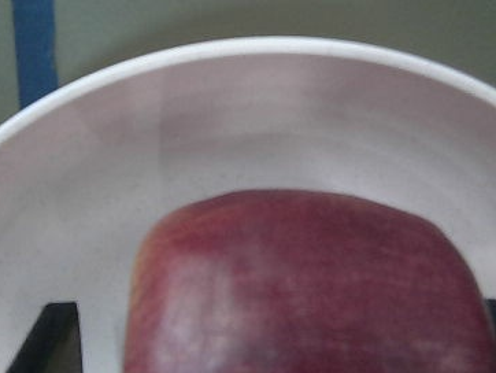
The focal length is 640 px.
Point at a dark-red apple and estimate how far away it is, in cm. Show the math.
Pixel: (311, 350)
Edge pixels: (126, 341), (495, 341)
Size in the image = 495 - 126 = 369 px
Physical size ≈ 6.2 cm
Depth = focal length × physical size / size in the image = 640 × 6.2 / 369 = 10.8 cm
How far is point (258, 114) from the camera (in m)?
0.148
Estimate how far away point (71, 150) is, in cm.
14.6
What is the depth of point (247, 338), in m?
0.100
